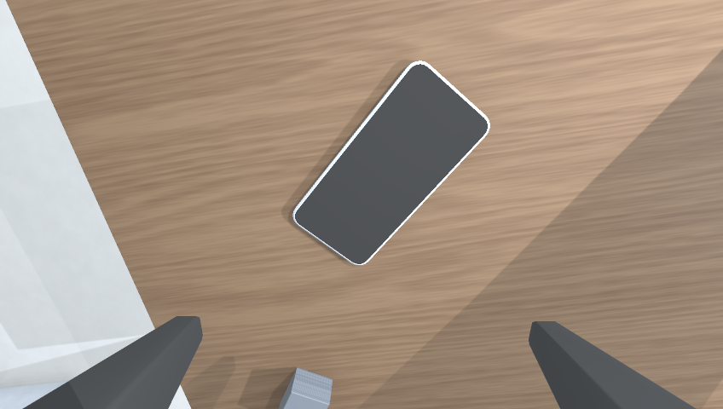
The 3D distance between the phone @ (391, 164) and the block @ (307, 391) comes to 22.9 cm.
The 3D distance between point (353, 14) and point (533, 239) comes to 22.5 cm.
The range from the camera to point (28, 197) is 96.7 cm.
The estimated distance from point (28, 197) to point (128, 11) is 103.8 cm.
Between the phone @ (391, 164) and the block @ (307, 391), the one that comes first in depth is the phone.
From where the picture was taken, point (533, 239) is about 30.0 cm away.
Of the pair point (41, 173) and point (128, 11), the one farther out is point (41, 173).
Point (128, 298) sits 108.0 cm from the camera.
